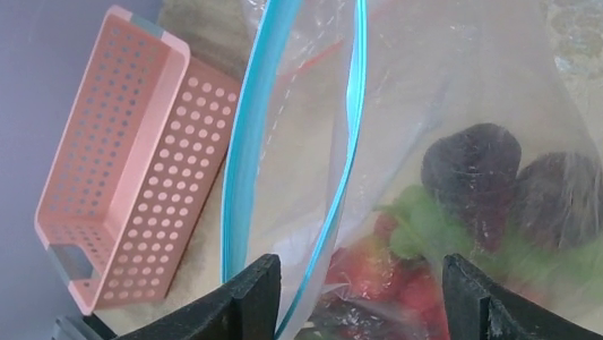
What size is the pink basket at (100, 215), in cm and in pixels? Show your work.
True size ~ 29.2 cm
Opposite edges: (83, 311), (181, 41)
Size in pixels = sqrt((181 - 83)**2 + (311 - 41)**2) = 287 px
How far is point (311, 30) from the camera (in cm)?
42.1
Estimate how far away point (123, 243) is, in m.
0.44
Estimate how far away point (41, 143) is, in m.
0.58
